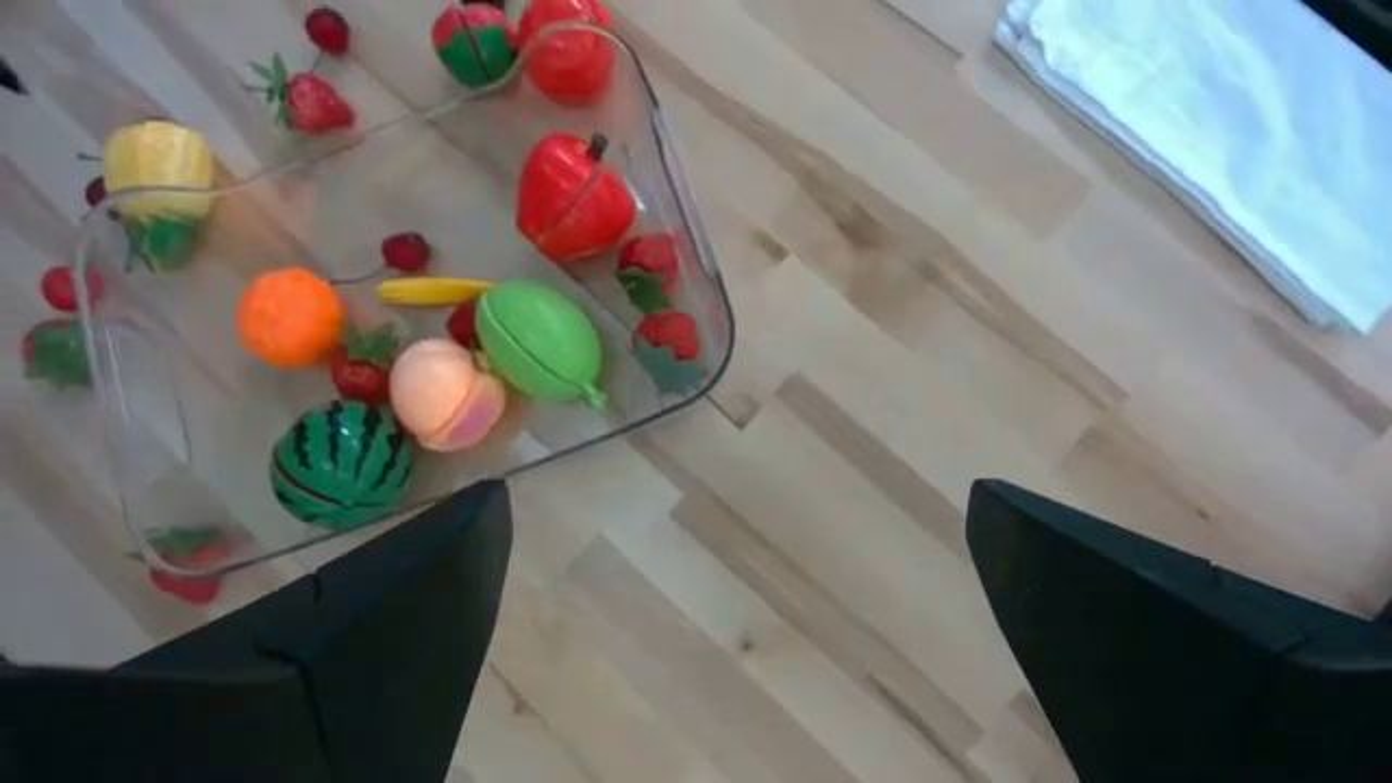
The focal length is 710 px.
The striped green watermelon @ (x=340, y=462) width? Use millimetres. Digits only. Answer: 63
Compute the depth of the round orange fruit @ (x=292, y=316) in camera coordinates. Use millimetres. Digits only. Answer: 354
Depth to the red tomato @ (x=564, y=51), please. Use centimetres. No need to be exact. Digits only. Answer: 36
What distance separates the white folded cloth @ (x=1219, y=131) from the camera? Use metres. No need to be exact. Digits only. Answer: 0.36
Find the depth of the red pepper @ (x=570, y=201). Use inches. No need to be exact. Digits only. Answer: 13
